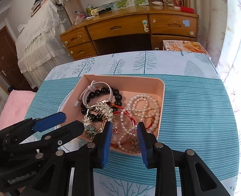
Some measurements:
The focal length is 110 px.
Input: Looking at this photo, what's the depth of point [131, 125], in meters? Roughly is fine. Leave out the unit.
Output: 0.16
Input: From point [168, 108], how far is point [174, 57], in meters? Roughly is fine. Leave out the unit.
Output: 0.16
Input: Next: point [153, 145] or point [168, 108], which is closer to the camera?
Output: point [153, 145]
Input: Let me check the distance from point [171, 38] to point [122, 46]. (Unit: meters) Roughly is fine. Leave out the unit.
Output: 0.44
